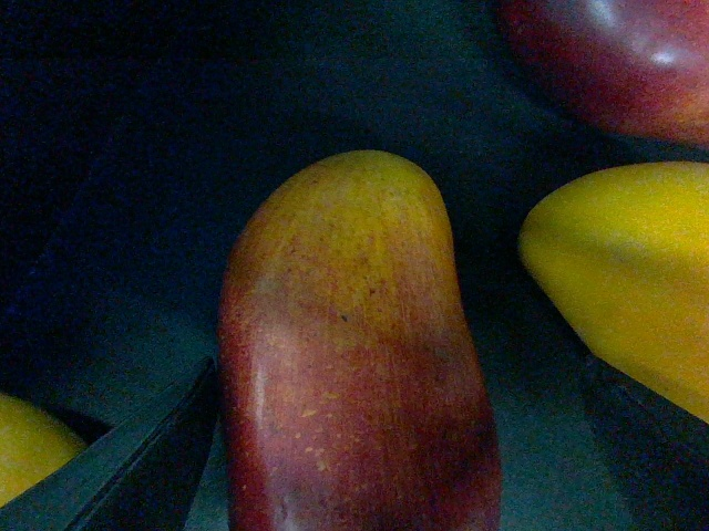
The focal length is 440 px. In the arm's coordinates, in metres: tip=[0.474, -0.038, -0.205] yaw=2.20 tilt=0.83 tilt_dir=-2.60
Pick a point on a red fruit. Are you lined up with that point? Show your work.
Red fruit: at (620, 56)
Going straight down, the gripper lands at: (389, 369)
Offset right in the picture ≈ 0.056 m
Offset up in the picture ≈ 0.077 m
Picture right, in the arm's axes = (cos(yaw), sin(yaw)) = (cos(2.20), sin(2.20)) = (-0.589, 0.808)
Picture up, in the arm's axes = (-sin(yaw), cos(yaw)) = (-0.808, -0.589)
Move = offset right × picture right + offset up × picture up = 0.056 × (-0.589, 0.808) + 0.077 × (-0.808, -0.589) = (-0.095, 0.000) m
Target = tip + move = (0.474, -0.038) + (-0.095, 0.000) = (0.379, -0.038) m
Length of the move = √((-0.095)² + 0.000²) = 0.095 m
Lined up (within 0.02 m)? 0.095 ≥ 0.02, so no
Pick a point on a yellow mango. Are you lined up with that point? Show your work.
Yellow mango: at (620, 267)
Going straight down, the gripper lands at: (389, 369)
Offset right in the picture ≈ 0.052 m
Offset up in the picture ≈ 0.024 m
Picture right, in the arm's axes = (cos(yaw), sin(yaw)) = (cos(2.20), sin(2.20)) = (-0.589, 0.808)
Picture up, in the arm's axes = (-sin(yaw), cos(yaw)) = (-0.808, -0.589)
Move = offset right × picture right + offset up × picture up = 0.052 × (-0.589, 0.808) + 0.024 × (-0.808, -0.589) = (-0.050, 0.028) m
Target = tip + move = (0.474, -0.038) + (-0.050, 0.028) = (0.424, -0.010) m
Length of the move = √((-0.050)² + 0.028²) = 0.057 m
Lined up (within 0.02 m)? 0.057 ≥ 0.02, so no
